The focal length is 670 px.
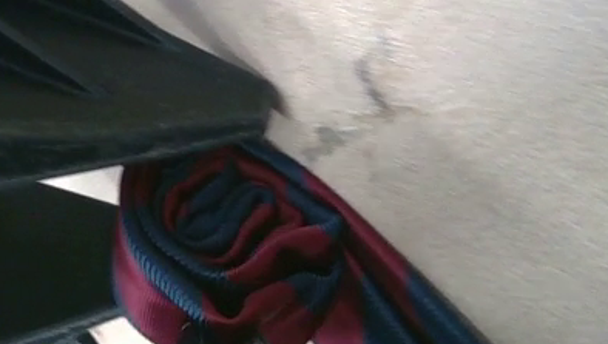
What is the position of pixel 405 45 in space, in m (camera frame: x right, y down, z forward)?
(0.017, -0.022, 0.118)

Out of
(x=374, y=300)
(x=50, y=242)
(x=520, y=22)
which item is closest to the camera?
(x=520, y=22)

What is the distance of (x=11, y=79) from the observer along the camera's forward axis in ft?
0.408

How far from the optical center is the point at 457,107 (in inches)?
4.58

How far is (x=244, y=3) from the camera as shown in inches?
5.65

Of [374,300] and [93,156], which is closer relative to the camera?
[93,156]

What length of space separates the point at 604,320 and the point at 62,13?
0.119m

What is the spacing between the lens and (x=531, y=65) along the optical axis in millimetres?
103

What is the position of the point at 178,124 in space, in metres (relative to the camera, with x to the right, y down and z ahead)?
(-0.025, -0.009, 0.130)

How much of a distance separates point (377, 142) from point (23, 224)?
105mm

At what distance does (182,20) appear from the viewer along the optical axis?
0.163m

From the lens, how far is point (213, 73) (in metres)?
0.143

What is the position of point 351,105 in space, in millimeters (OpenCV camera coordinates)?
(9, -13, 134)

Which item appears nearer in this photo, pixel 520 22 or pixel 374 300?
pixel 520 22

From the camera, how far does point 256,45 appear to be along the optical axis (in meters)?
0.146

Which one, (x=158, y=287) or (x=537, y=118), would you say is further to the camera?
(x=158, y=287)

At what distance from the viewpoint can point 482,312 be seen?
0.133 m

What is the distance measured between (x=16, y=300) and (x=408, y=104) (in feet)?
0.363

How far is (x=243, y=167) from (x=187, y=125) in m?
0.024

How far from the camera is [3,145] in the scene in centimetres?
11.0

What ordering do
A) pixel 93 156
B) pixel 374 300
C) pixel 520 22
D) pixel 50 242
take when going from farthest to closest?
pixel 50 242
pixel 374 300
pixel 93 156
pixel 520 22

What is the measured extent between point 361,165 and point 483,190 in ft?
0.090

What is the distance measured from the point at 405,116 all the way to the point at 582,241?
0.119 ft
